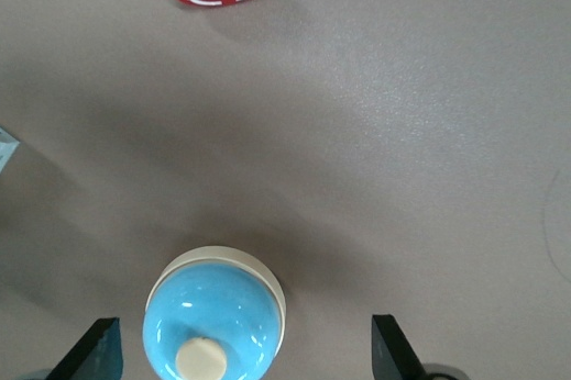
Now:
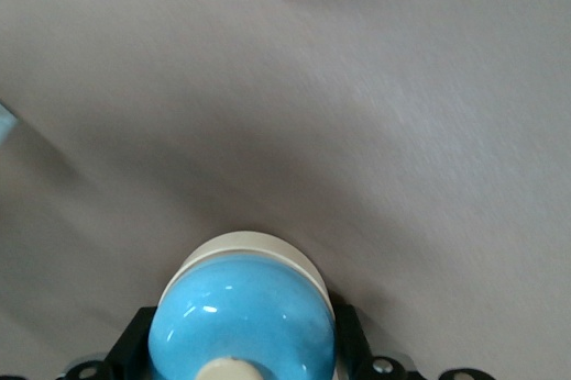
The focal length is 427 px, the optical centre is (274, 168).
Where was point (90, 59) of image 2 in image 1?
[76, 91]
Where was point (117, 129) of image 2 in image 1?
[102, 145]
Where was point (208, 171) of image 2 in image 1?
[177, 175]
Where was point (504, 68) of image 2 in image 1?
[399, 84]
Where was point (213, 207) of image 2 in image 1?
[184, 202]
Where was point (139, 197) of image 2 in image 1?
[124, 198]
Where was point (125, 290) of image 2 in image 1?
[119, 271]
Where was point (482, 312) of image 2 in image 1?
[393, 269]
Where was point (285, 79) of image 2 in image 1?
[232, 100]
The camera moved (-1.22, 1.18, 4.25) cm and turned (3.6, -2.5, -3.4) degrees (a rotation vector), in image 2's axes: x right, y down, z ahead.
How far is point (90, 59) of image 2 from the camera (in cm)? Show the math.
Same point in image 1: (76, 91)
Lens distortion: small
Corrected for the turn = (76, 91) rotated by (-3.6, 2.5, 3.4) degrees = (104, 109)
Parallax in y = 109 − 59 = 50 px
Pixels from centre = 109 − 168 = -59 px
Depth = (focal length × move down − pixels from centre × move ahead) / parallax = (427 × 1.18 − (-59) × 4.25) / 50 = (503.86 − (-250.75)) / 50 = 754.61 / 50 = 15.1 cm
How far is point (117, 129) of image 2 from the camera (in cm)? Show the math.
Same point in image 1: (102, 145)
Lens distortion: small
Corrected for the turn = (102, 145) rotated by (-3.6, 2.5, 3.4) degrees = (124, 163)
Parallax in y = 163 − 129 = 34 px
Pixels from centre = 163 − 168 = -5 px
Depth = (focal length × move down − pixels from centre × move ahead) / parallax = (427 × 1.18 − (-5) × 4.25) / 34 = (503.86 − (-21.25)) / 34 = 525.11 / 34 = 15.4 cm
